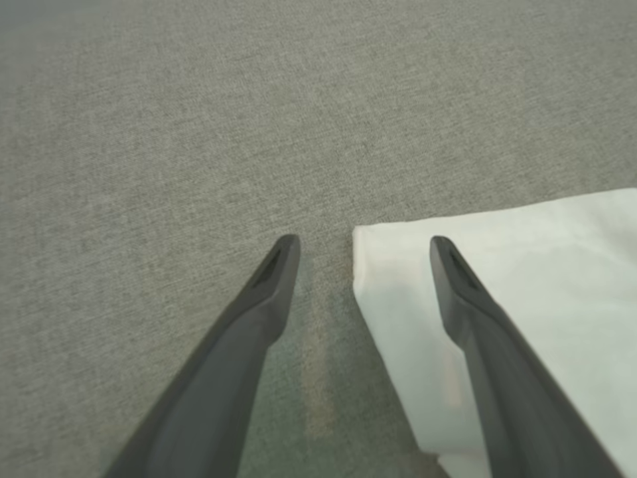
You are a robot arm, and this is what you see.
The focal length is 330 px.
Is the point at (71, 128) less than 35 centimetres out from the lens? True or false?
True
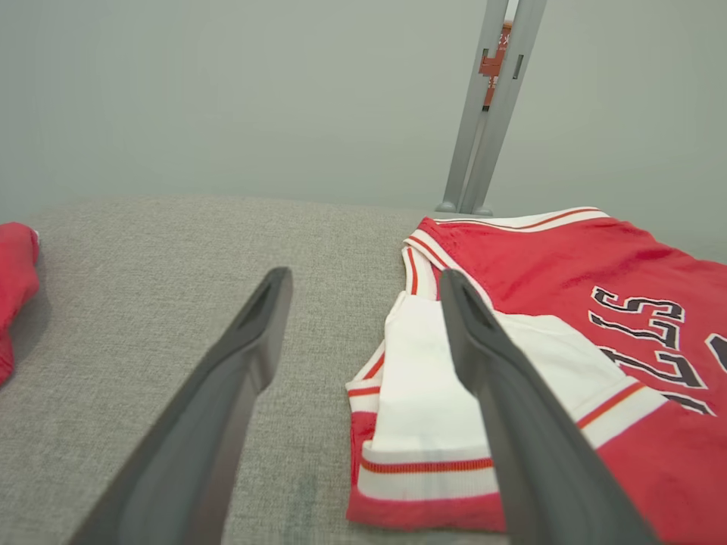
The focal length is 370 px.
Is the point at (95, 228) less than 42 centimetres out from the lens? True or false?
True
